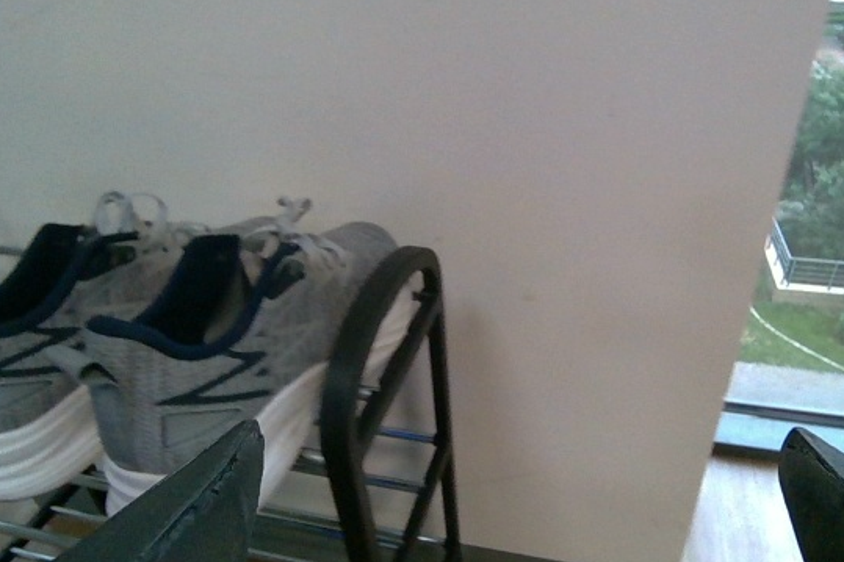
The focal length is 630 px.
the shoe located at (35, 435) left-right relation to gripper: left
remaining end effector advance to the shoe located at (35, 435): 0.194 m
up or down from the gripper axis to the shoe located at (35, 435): down
